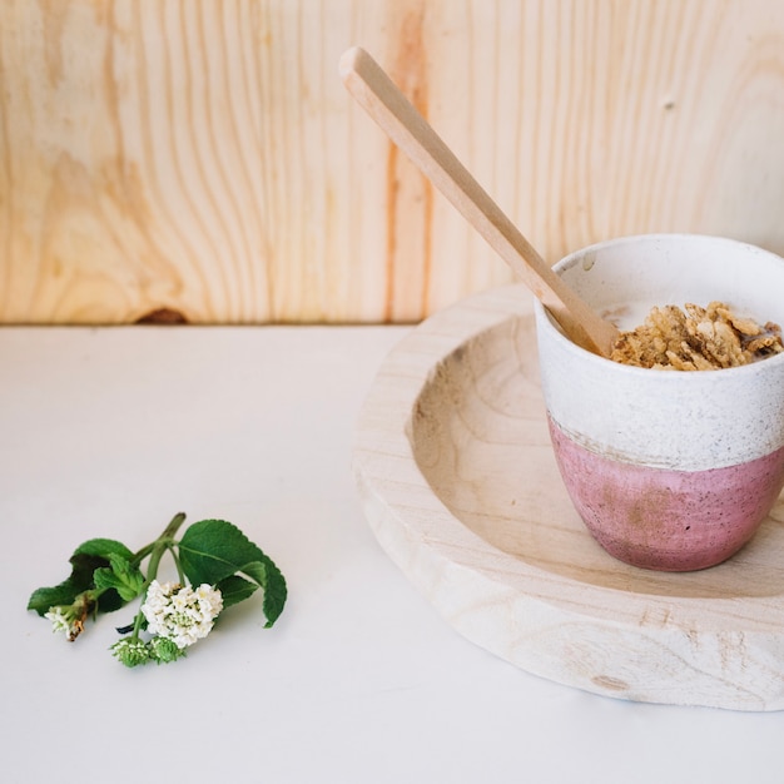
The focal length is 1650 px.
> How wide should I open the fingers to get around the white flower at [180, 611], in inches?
0.9 in
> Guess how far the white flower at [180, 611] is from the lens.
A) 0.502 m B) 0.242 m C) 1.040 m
A
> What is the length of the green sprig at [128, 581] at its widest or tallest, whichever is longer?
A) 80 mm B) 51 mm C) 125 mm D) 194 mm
A
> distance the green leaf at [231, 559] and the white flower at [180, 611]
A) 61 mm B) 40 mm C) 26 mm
C
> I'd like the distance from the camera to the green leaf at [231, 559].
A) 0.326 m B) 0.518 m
B
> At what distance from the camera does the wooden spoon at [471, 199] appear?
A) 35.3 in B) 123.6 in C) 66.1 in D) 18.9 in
D
